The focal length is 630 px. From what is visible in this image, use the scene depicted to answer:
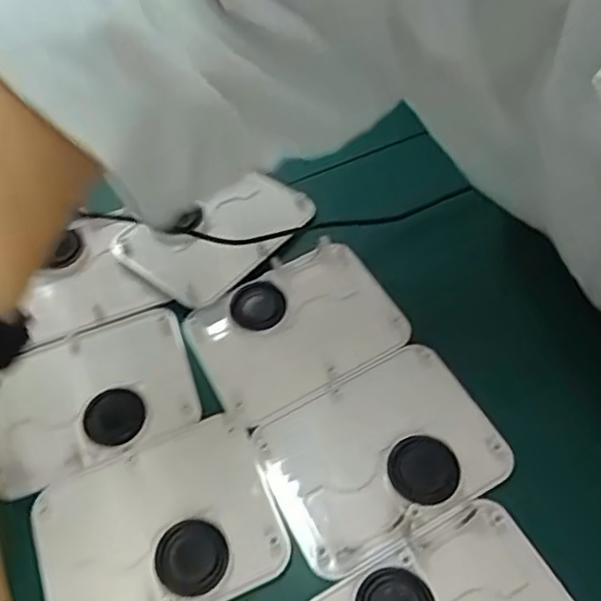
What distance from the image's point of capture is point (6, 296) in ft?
0.847

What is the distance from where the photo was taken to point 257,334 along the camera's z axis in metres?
0.407

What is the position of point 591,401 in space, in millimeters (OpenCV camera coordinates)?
(175, 61, 379)

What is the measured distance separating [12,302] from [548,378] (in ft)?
1.002

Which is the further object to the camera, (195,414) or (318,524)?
(195,414)

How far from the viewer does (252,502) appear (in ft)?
1.136

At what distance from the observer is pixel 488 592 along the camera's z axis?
0.314 m

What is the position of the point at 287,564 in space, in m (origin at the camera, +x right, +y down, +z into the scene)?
(-0.007, 0.137, 0.328)

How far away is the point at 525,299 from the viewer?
0.409 metres

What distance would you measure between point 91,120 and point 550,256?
0.300m

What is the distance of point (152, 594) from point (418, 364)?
195 millimetres

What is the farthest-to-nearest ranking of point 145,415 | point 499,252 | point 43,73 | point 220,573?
point 499,252 → point 145,415 → point 220,573 → point 43,73

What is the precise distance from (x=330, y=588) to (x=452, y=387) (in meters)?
0.131

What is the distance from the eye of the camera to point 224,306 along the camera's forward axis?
417 mm

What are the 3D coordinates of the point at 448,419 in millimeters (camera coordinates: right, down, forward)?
(85, 68, 363)

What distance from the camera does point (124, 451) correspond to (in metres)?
0.368

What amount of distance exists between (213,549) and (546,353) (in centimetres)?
23.2

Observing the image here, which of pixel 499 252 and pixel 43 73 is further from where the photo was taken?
pixel 499 252

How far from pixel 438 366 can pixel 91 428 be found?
210mm

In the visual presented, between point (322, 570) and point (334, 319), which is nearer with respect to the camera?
point (322, 570)

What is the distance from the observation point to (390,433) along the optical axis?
14.36 inches

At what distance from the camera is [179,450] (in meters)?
0.367

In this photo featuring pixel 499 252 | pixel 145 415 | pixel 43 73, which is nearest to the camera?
pixel 43 73
